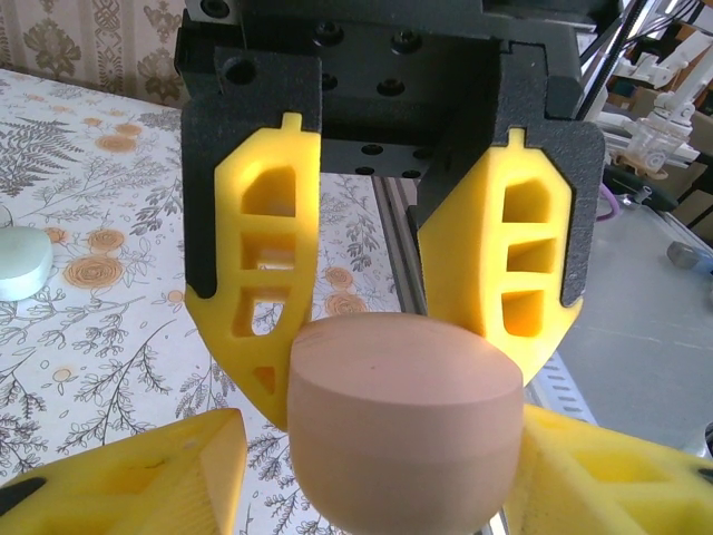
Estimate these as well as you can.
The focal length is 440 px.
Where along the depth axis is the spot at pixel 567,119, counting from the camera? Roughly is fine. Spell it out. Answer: four inches
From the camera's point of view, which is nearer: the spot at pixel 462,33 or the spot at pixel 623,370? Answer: the spot at pixel 462,33
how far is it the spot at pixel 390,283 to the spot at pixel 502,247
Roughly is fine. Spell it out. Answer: thirteen inches
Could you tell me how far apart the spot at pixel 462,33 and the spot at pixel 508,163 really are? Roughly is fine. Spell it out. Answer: one inch
